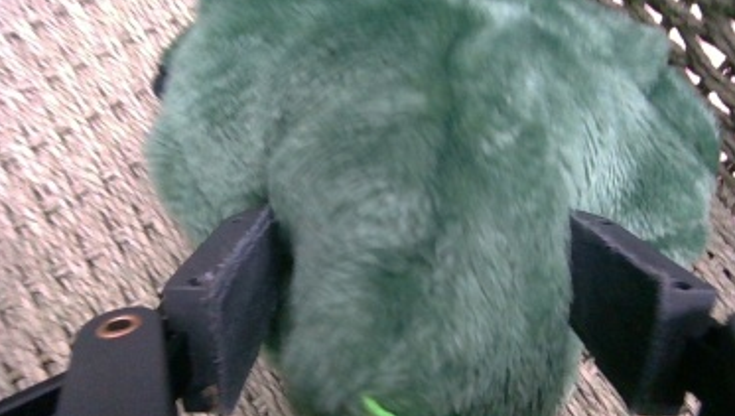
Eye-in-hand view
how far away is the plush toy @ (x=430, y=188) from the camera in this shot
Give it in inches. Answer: approximately 4 in
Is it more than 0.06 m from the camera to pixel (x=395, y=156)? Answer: yes
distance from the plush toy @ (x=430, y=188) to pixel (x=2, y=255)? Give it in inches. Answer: approximately 6 in
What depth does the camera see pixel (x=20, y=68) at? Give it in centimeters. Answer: approximately 17 cm
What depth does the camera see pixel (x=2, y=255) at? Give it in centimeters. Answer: approximately 15 cm
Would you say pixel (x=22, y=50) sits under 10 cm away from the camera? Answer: no
